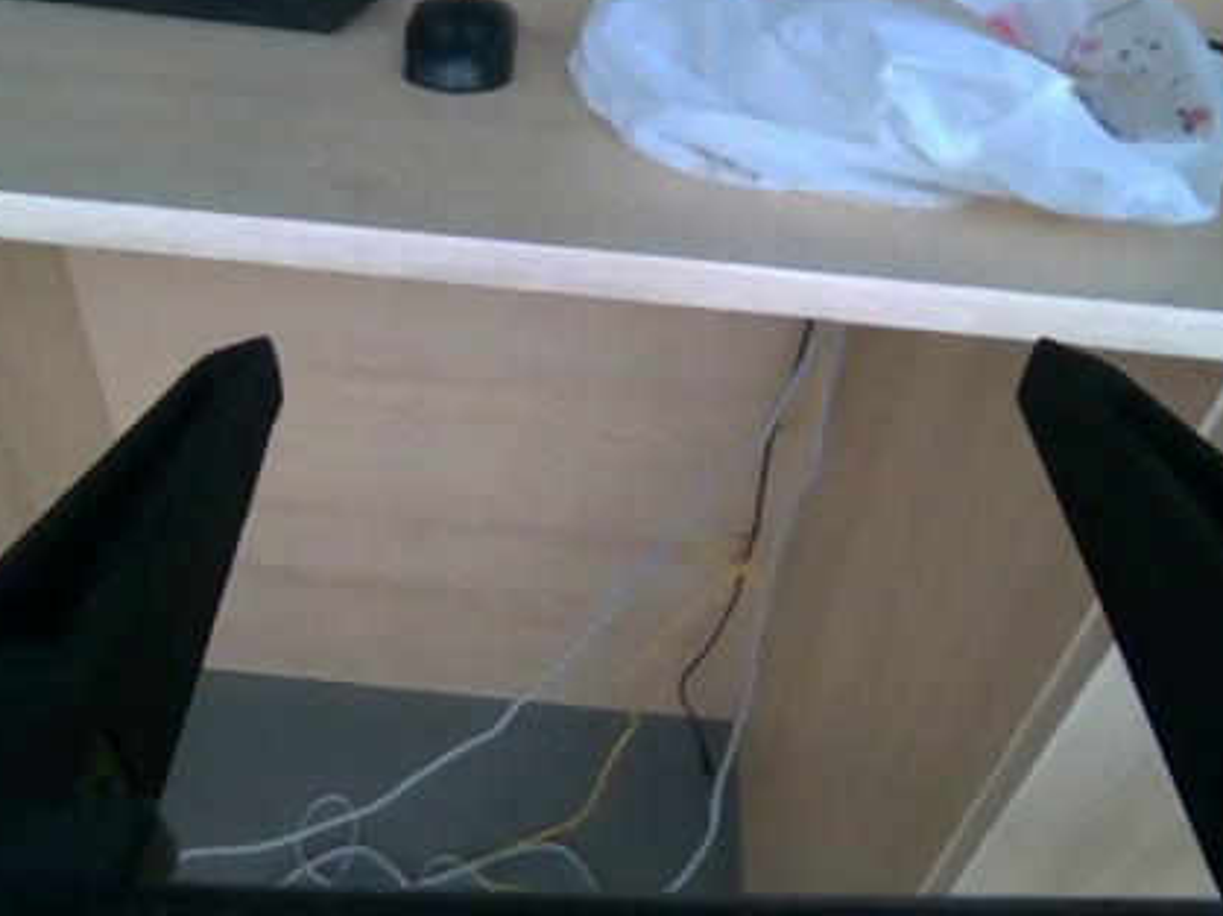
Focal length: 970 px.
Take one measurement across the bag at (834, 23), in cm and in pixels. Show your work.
True size ≈ 26.0 cm
Edge pixels: (596, 6), (1209, 51)
Apparent size = √((1209 - 596)² + (51 - 6)²) = 615 px
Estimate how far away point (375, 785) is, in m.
1.15
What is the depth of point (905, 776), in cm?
63.6
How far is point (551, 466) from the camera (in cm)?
99.3
